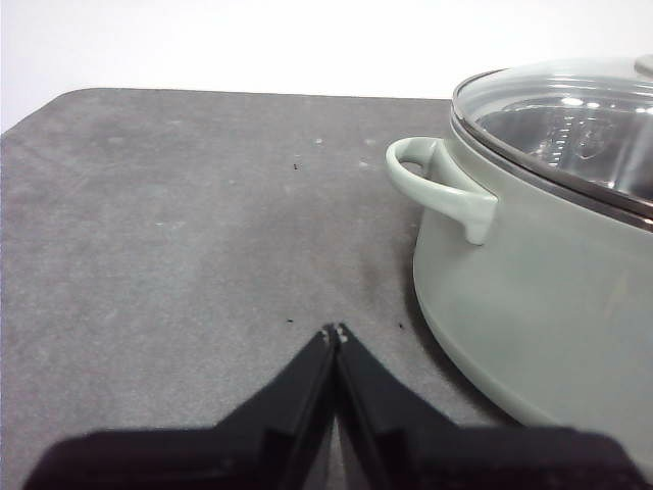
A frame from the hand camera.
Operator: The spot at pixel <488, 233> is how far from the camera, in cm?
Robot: ~20.7 centimeters.
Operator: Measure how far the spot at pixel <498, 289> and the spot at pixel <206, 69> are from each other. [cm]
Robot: ~65.7 centimeters.
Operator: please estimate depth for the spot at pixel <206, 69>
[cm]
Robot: ~73.0 centimeters.
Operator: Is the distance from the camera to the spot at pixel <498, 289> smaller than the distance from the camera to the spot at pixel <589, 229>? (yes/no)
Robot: No.
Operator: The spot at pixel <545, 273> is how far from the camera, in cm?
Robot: ~19.0 centimeters.
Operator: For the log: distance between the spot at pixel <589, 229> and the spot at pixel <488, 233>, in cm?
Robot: ~4.4 centimeters.
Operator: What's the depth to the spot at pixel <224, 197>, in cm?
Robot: ~44.5 centimeters.
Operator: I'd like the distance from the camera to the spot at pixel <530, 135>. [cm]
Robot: ~31.7 centimeters.
